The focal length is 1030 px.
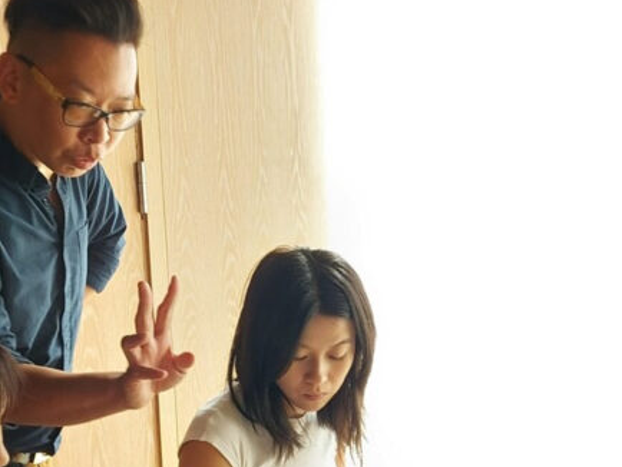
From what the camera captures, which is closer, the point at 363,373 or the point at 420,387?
the point at 363,373

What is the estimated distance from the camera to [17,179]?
1952mm

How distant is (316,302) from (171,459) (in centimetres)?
112

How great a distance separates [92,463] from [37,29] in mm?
1109

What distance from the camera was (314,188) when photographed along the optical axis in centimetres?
331

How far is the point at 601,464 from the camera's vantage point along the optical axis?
2865 millimetres

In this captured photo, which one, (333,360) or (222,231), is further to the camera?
(222,231)

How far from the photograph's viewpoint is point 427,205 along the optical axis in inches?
125

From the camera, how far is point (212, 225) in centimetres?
290

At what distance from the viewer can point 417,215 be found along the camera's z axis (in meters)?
3.21

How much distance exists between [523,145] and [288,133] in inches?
28.0

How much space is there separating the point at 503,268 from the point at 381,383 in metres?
0.58

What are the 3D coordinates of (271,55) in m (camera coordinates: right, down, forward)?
(-0.12, -0.52, 3.12)

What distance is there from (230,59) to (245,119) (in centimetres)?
18

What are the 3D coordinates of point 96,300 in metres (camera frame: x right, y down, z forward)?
(-0.52, 0.16, 2.49)

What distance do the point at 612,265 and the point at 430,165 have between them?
639mm

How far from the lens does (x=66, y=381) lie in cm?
183

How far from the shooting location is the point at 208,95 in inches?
114

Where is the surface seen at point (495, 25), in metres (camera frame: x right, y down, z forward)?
(0.52, -0.58, 3.01)

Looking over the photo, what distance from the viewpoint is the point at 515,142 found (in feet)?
9.82
